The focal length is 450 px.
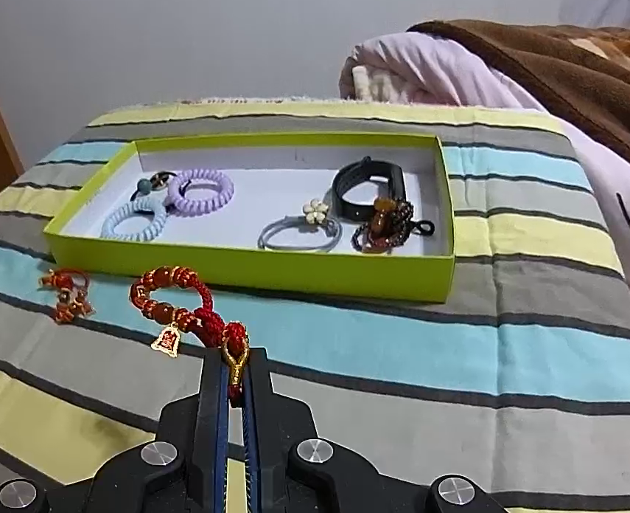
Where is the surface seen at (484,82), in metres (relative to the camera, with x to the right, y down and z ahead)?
(0.241, -0.232, 0.562)

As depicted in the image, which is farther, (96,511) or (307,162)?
(307,162)

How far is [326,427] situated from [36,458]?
14.9 cm

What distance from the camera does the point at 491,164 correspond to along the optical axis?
36.4cm

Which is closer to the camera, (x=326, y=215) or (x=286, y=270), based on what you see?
(x=286, y=270)

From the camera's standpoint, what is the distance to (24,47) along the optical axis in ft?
3.489

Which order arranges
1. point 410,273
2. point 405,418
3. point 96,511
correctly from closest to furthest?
point 96,511 → point 405,418 → point 410,273

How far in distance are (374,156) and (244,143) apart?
113 mm

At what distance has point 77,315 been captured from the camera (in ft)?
0.872

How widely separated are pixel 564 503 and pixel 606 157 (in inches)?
16.10

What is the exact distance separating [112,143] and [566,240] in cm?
47.0

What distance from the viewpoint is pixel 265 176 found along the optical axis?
14.91 inches

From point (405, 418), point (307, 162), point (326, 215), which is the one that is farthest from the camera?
point (307, 162)

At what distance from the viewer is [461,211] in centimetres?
32.2

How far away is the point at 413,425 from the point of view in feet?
0.654

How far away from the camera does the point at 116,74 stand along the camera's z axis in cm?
121.2

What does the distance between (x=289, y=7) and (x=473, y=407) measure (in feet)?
4.353

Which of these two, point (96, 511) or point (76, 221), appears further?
point (76, 221)

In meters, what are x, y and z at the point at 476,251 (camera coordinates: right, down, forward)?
(0.107, -0.003, 0.287)

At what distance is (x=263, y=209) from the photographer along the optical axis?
34.1 centimetres

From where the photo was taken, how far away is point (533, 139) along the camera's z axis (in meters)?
0.395

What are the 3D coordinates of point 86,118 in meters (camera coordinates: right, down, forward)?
(-0.714, -0.445, 1.263)

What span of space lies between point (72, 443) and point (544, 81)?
0.692 m
